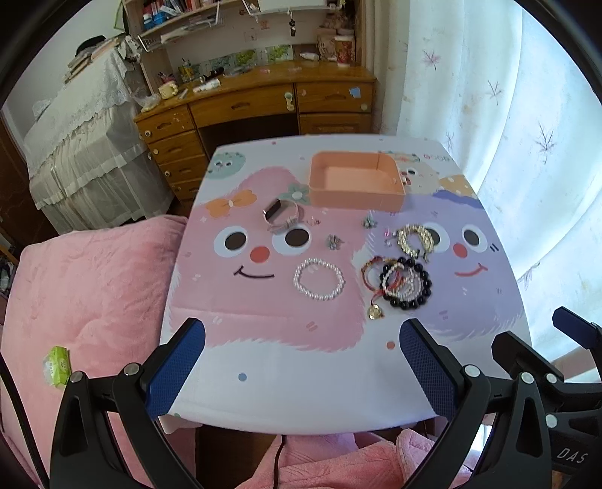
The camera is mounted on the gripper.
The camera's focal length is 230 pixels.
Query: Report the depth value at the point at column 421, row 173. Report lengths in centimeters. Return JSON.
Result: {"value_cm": 47.5}
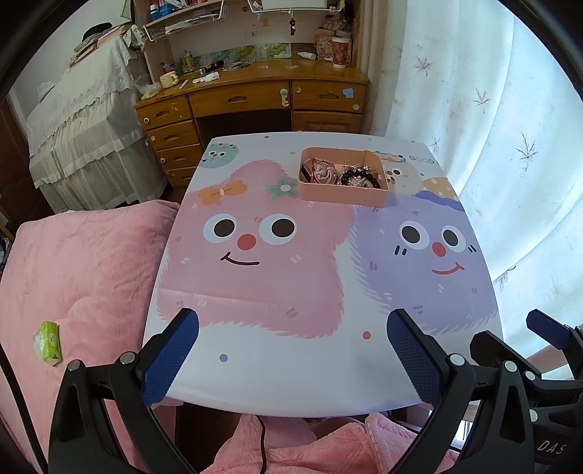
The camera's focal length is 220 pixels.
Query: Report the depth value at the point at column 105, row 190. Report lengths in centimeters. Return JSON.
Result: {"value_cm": 115.5}
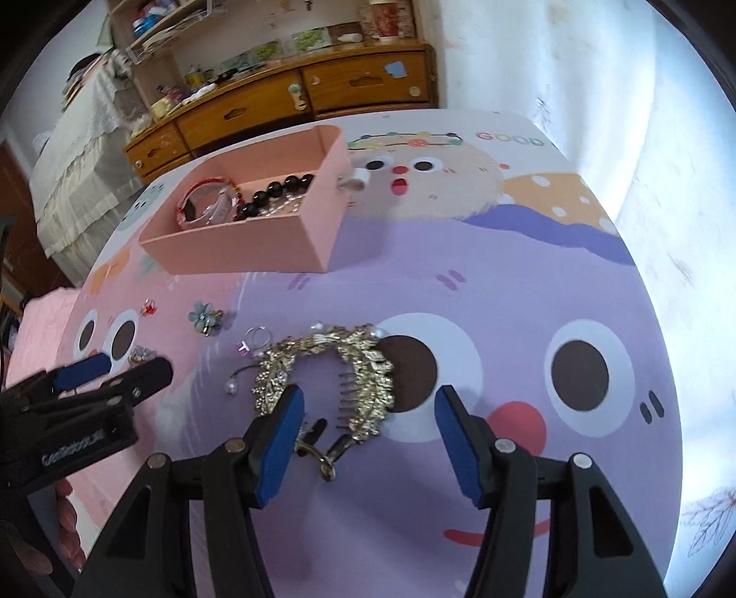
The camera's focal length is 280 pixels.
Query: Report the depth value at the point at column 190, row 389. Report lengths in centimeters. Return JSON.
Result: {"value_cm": 15.1}
